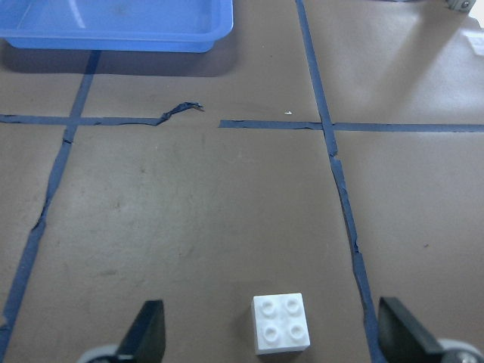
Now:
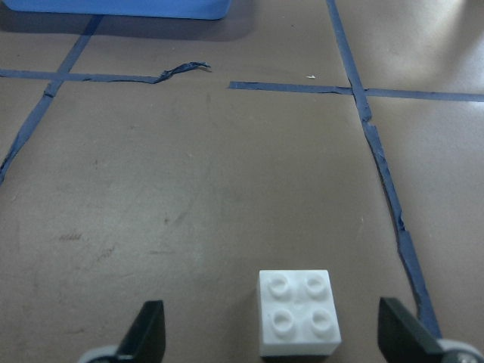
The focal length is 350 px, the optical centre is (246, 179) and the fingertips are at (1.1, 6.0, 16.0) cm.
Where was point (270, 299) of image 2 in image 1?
[262, 317]
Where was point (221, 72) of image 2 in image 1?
[212, 111]
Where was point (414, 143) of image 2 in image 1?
[370, 175]
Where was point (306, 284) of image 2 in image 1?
[286, 305]
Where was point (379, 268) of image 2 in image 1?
[338, 285]
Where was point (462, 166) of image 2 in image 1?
[406, 195]
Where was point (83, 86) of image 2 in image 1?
[95, 131]
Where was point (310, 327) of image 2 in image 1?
[289, 337]
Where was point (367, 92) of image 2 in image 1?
[334, 127]
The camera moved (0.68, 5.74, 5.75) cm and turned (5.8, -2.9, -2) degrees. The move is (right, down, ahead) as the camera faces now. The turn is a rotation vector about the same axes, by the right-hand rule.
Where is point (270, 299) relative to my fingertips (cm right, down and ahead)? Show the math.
In image 1: (262, 317)
Lens distortion: small
With the camera's turn undone = (262, 317) rotated by (-5.8, 2.9, 2) degrees = (275, 361)
Disparity in y = 361 − 299 = 62 px
Pixels from centre = 361 − 179 = 182 px
Depth = (focal length × move down − pixels from centre × move ahead) / disparity = (350 × 5.74 − 182 × 5.75) / 62 = (2009 − 1046.5) / 62 = 962.5 / 62 = 15.5 cm
Right of the camera = (x − centre x) × depth / focal length = (270 − 246) × 15.5 / 350 = 1.1 cm
Down from the camera = (y − centre y) × depth / focal length = (299 − 179) × 15.5 / 350 = 5.3 cm
From the fingertips = (right, down, depth) − fingertips = (1.1, 5.3, 15.5) − (1.1, 6.0, 16.0) = (0.0, -0.7, -0.5) cm
Would the fingertips close on that exact spot? yes
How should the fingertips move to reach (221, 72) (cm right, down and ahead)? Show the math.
In image 1: (212, 111)
Lens distortion: small
With the camera's turn undone = (212, 111) rotated by (-5.8, 2.9, 2) degrees = (232, 147)
Disparity in y = 147 − 72 = 75 px
Pixels from centre = 147 − 179 = -32 px
Depth = (focal length × move down − pixels from centre × move ahead) / disparity = (350 × 5.74 − (-32) × 5.75) / 75 = (2009 − (-184)) / 75 = 2193 / 75 = 29.2 cm
Right of the camera = (x − centre x) × depth / focal length = (221 − 246) × 29.2 / 350 = -2.1 cm
Down from the camera = (y − centre y) × depth / focal length = (72 − 179) × 29.2 / 350 = -8.9 cm
From the fingertips = (right, down, depth) − fingertips = (-2.1, -8.9, 29.2) − (1.1, 6.0, 16.0) = (-3.2, -14.9, 13.2) cm
Would the fingertips close on that exact spot? no
